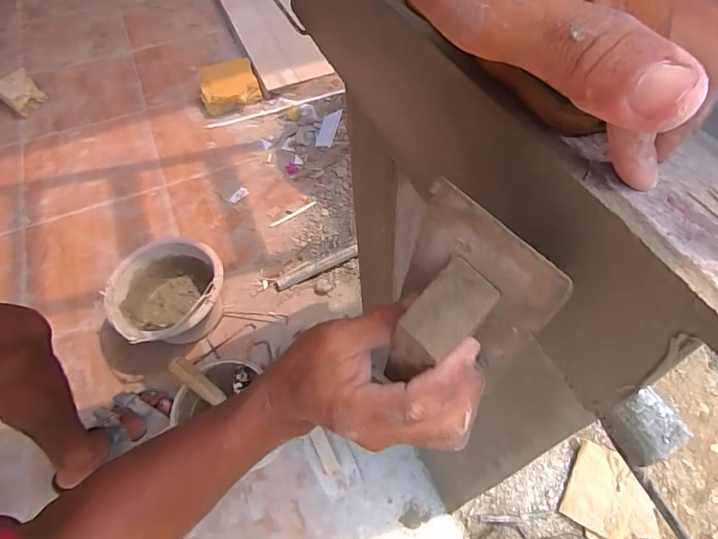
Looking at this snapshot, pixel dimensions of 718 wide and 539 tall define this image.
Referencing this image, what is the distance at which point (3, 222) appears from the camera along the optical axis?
1.216m

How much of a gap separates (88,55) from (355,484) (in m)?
1.699

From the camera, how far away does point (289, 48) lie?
5.120 feet

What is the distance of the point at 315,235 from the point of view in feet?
3.880

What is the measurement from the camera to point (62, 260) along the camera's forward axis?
117.1cm

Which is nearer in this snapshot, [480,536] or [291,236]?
[480,536]

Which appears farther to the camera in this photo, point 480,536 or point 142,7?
point 142,7

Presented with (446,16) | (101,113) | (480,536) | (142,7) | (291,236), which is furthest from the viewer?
(142,7)

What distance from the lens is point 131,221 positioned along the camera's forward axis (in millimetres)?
1228

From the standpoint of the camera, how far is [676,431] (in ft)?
0.652

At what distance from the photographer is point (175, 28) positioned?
1710 mm

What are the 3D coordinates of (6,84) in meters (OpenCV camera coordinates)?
(-1.106, -0.582, 1.438)

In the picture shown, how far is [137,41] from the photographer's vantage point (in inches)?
67.28

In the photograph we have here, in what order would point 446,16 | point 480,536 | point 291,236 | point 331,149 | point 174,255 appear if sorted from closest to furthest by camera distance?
point 446,16
point 480,536
point 174,255
point 291,236
point 331,149

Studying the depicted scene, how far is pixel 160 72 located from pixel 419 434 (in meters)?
1.766

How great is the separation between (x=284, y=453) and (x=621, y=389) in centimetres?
81.4

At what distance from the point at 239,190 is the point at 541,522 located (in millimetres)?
1110

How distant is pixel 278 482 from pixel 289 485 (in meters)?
0.022

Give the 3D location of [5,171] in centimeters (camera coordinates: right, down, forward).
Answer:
(-103.5, -28.8, 134.1)

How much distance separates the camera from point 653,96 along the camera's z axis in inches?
3.98

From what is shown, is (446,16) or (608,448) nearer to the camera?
(446,16)

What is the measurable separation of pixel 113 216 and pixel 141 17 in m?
1.013

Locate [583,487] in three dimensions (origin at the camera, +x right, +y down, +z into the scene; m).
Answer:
(0.459, 0.444, 0.857)
